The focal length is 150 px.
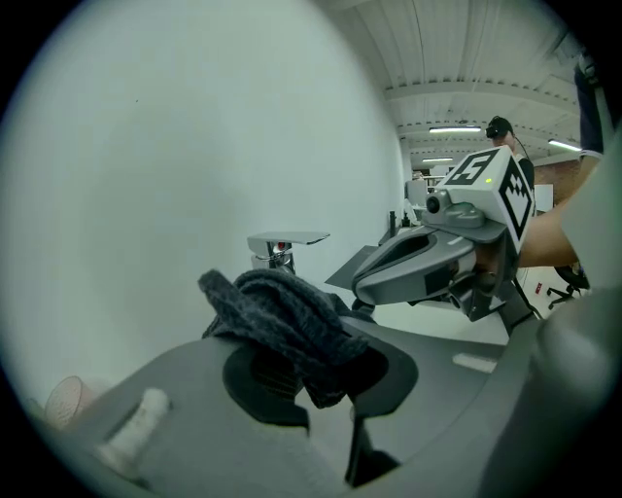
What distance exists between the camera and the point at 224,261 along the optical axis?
19.2 cm

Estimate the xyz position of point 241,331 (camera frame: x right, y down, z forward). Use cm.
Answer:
(-3.7, 4.4, 6.5)

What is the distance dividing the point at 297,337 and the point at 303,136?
0.391 metres

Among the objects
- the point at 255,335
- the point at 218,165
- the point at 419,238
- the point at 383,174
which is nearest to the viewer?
the point at 255,335

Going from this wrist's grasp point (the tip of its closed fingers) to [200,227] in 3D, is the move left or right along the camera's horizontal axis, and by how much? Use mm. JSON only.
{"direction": "left", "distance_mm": 153}

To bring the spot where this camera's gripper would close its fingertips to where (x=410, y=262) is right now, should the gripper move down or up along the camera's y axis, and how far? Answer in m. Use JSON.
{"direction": "up", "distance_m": 0.040}

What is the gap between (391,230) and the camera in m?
1.142

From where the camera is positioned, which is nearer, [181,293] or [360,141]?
[181,293]

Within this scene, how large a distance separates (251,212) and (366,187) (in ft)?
2.095

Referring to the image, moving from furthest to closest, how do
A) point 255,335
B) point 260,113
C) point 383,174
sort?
point 383,174 → point 260,113 → point 255,335

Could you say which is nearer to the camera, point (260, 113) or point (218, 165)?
point (218, 165)

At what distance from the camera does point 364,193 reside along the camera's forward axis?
26.02 inches

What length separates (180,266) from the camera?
14.3 cm

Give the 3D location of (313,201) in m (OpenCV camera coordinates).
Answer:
(0.002, -0.109, 0.352)

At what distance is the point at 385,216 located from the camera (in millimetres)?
1066

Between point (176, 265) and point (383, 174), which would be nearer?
point (176, 265)

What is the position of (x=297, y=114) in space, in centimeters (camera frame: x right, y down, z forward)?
(-3.5, -31.7, 28.2)

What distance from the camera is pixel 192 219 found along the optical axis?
15.3 cm

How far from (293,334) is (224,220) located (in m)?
0.184

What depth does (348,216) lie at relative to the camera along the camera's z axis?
51.6cm

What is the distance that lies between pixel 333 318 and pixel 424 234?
12.7 centimetres

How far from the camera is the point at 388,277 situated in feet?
0.343

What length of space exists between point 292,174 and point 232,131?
140 millimetres

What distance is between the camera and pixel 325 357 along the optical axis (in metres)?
0.072

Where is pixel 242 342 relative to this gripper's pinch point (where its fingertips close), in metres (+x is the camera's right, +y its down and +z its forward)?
(-0.045, -0.002, -0.044)

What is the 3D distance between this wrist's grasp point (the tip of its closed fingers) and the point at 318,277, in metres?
0.280

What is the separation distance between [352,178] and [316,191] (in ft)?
0.856
